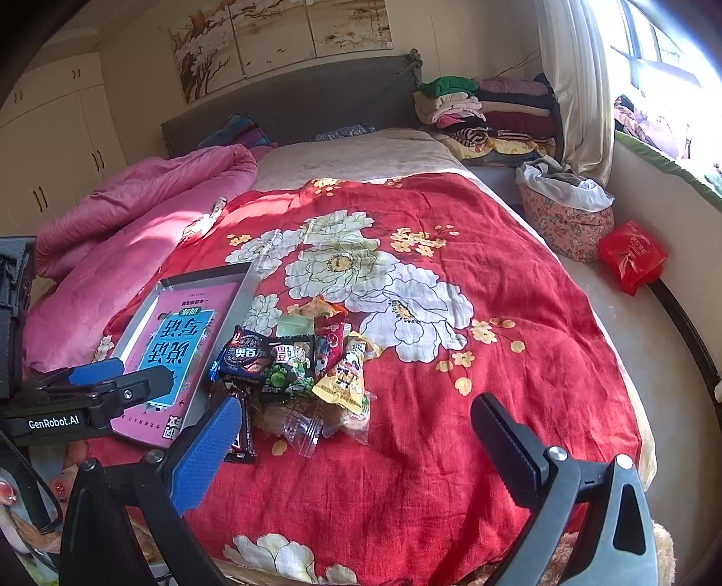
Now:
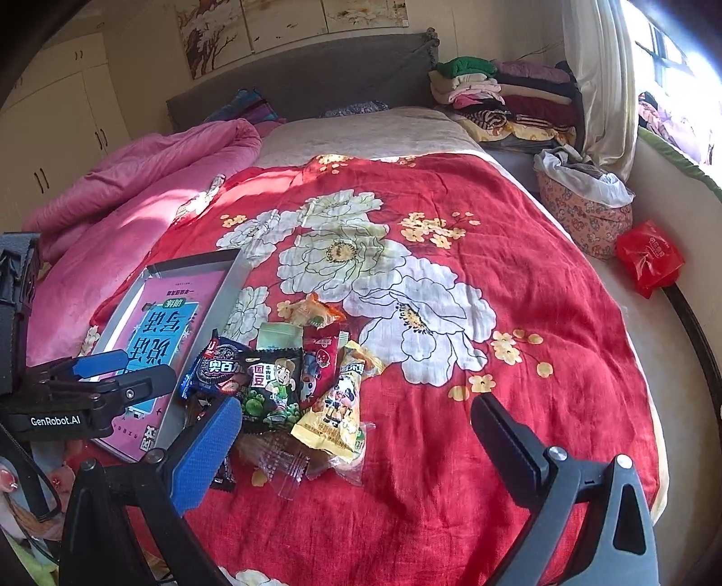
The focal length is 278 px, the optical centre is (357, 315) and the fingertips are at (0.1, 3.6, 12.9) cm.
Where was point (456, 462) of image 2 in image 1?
[446, 417]
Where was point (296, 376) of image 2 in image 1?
[310, 356]
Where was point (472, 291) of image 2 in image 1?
[452, 288]
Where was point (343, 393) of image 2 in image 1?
[350, 363]
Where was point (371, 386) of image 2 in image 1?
[371, 367]
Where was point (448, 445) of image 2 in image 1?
[438, 405]
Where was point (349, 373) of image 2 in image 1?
[354, 350]
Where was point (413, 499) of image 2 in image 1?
[413, 449]
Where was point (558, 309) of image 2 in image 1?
[528, 298]
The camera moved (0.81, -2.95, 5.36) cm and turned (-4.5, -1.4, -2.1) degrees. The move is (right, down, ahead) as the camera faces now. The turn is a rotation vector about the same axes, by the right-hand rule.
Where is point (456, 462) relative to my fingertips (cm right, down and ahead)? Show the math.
Match in image 1: (446, 417)
Lens distortion: too large to triangulate
Depth ~ 16.2 cm
Right of the camera ~ 6.7 cm
Down from the camera ~ 10.0 cm
From the fingertips = (right, down, depth) - fingertips = (6.7, 10.0, 16.2) - (0.1, 3.6, 12.9) = (6.6, 6.4, 3.3) cm
Between the fingers? no
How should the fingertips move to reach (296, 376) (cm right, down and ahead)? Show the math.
Match in image 1: (310, 356)
Lens distortion: small
With the camera's turn undone = (310, 356) rotated by (4.5, 1.4, 2.1) degrees = (316, 332)
Parallax in y = 332 - 376 = -44 px
Pixels from centre = 332 - 315 = 17 px
Depth = (focal length * move down - pixels from centre * move ahead) / parallax = (278 * (-2.95) - 17 * 5.36) / (-44) = (-820.1 - 91.12) / (-44) = -911.22 / (-44) = 20.7 cm
Right of the camera ~ -4.7 cm
Down from the camera ~ 4.7 cm
From the fingertips = (right, down, depth) - fingertips = (-4.7, 4.7, 20.7) - (0.1, 3.6, 12.9) = (-4.8, 1.1, 7.8) cm
Between the fingers? no
